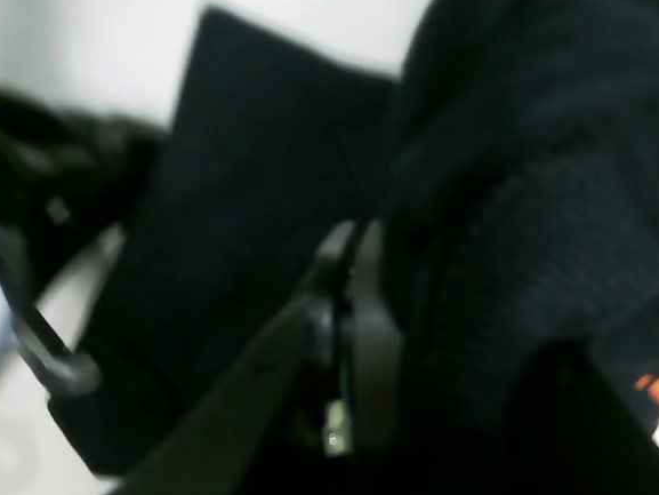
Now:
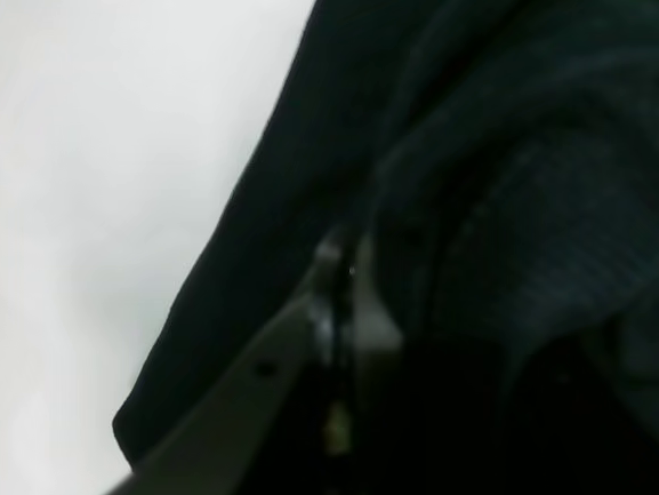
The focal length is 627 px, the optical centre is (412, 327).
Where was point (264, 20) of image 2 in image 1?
[134, 82]
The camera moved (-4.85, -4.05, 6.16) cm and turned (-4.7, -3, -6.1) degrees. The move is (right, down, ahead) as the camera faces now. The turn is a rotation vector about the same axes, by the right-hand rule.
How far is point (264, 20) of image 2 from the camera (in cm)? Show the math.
Match in image 1: (134, 82)
Lens distortion: small
Corrected for the turn = (134, 82) rotated by (4.7, 3, 6.1) degrees = (193, -1)
Shift in x = 193 - 264 = -71 px
Pixels from centre = 193 - 412 = -219 px
Depth = (focal length * move right - pixels from centre * move ahead) / shift = (627 * (-4.85) - (-219) * 6.16) / (-71) = (-3040.95 - (-1349.04)) / (-71) = -1691.91 / (-71) = 23.8 cm
